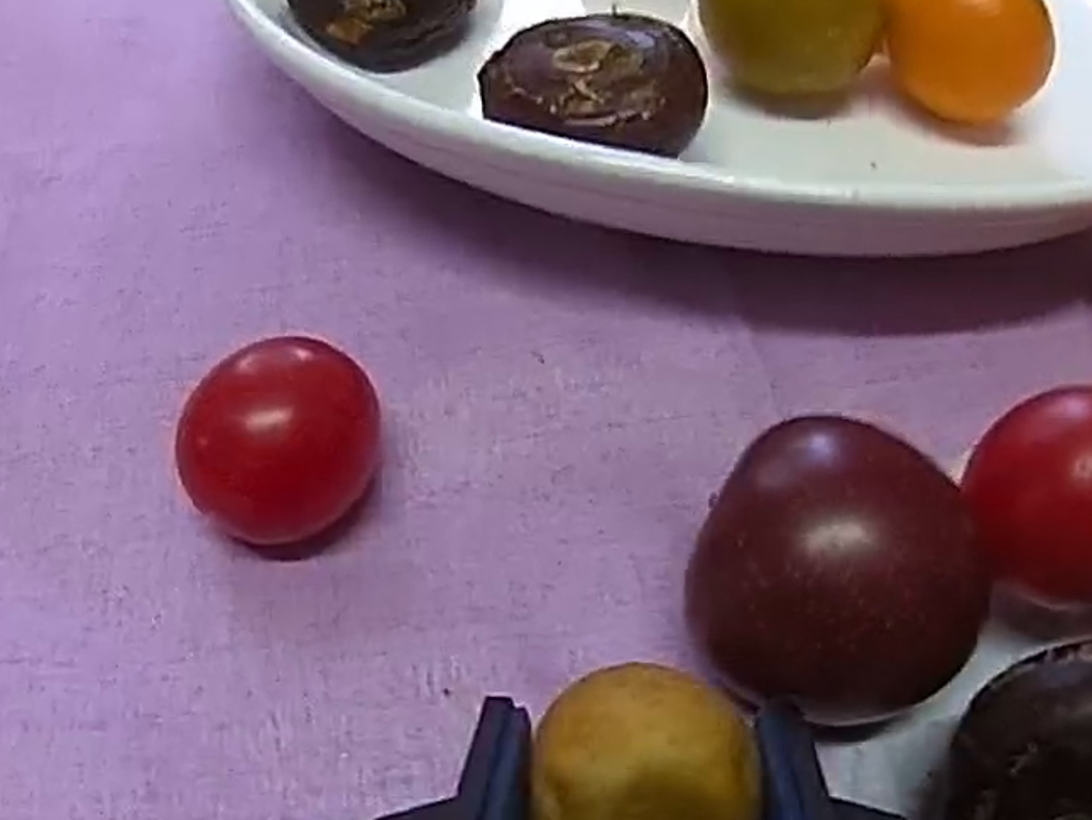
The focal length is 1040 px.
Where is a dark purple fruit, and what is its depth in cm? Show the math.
Location: (835, 594)
Edges: (703, 523), (982, 621)
Size in pixels = √((982 - 703)² + (621 - 523)²) = 296 px
True size ≈ 3.6 cm
Distance = focal length · true size / size in pixels = 1040 · 3.6 / 296 = 12.6 cm
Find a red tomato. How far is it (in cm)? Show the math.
Location: (281, 426)
Edges: (214, 520), (349, 357)
Size in pixels = √((349 - 214)² + (520 - 357)²) = 212 px
True size ≈ 3.0 cm
Distance = focal length · true size / size in pixels = 1040 · 3.0 / 212 = 14.7 cm
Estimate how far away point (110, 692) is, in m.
0.13
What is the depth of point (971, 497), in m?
0.13
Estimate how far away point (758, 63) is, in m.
0.20
